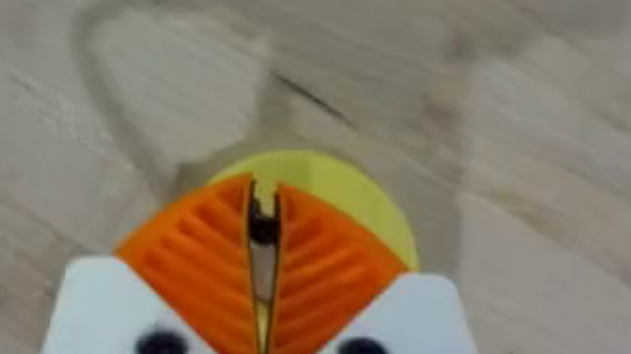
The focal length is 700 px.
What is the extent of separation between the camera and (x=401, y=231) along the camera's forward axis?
0.255 m

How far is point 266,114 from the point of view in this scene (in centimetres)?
25.5

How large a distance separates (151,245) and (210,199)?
0.79 inches

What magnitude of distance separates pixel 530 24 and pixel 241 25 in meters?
0.103

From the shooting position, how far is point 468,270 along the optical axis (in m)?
0.279

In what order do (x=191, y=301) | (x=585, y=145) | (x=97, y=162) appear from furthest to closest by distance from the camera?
(x=585, y=145) → (x=97, y=162) → (x=191, y=301)

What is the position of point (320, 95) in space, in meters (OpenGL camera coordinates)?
(0.001, 0.030, -0.256)

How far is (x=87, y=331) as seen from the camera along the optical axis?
141 millimetres

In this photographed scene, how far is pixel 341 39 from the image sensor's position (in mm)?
252

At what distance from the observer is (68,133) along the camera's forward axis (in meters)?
0.248

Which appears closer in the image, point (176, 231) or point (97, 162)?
point (176, 231)

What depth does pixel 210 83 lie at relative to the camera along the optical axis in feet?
0.820

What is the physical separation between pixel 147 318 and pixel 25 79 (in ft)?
0.436

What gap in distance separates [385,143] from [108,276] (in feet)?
0.442

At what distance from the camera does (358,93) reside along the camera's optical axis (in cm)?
25.7

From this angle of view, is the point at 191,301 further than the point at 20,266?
No

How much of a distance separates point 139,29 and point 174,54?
0.049ft

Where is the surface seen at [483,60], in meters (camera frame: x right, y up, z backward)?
(0.060, 0.042, -0.260)

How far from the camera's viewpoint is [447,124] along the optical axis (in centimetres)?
26.4

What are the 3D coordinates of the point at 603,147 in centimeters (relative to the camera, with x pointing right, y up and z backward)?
(10.6, 1.1, -27.3)

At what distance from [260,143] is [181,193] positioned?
35 mm

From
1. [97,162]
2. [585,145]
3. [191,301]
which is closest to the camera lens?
[191,301]

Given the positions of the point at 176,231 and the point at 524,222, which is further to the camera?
the point at 524,222
